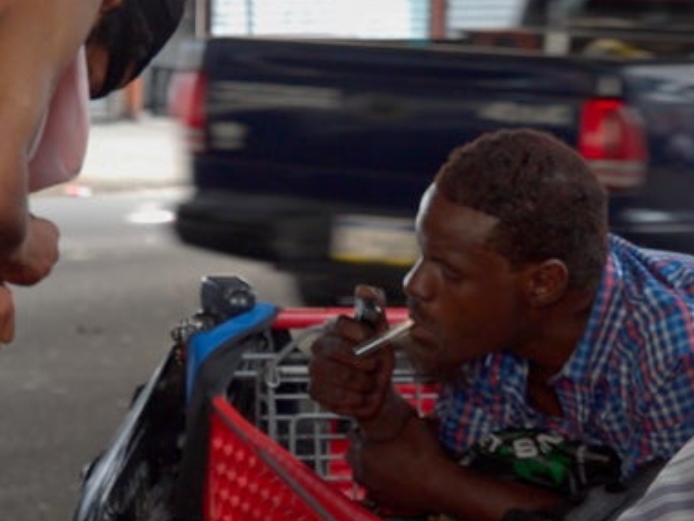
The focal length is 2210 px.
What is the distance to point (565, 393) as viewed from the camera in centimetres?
310

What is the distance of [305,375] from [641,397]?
0.65 metres

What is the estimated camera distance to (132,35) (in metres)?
2.73

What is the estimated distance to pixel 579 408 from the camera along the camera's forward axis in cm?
307

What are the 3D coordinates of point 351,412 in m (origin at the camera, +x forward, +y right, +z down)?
(3.07, 0.01, 0.21)

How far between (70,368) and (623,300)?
5.72m

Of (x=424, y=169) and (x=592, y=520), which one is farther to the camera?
(x=424, y=169)

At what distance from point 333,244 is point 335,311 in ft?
13.9

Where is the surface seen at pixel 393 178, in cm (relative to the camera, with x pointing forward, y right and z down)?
(779, 16, -29)

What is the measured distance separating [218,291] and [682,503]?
6.13 ft

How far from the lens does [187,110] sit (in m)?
8.59

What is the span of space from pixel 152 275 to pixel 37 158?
27.8 feet

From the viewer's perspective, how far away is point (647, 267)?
3150mm

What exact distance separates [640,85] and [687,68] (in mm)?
265

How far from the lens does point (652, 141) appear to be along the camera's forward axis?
735 centimetres

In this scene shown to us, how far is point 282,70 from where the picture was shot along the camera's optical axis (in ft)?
26.8

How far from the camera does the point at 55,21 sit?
2505 mm

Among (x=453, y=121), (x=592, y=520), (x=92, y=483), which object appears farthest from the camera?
(x=453, y=121)

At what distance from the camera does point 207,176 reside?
28.0 ft

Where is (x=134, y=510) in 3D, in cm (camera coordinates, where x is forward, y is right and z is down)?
(324, -31, 37)

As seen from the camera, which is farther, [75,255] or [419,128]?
[75,255]

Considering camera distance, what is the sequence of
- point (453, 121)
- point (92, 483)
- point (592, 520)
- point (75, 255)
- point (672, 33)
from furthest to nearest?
point (75, 255) > point (672, 33) > point (453, 121) > point (92, 483) > point (592, 520)

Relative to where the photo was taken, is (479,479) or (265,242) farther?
(265,242)
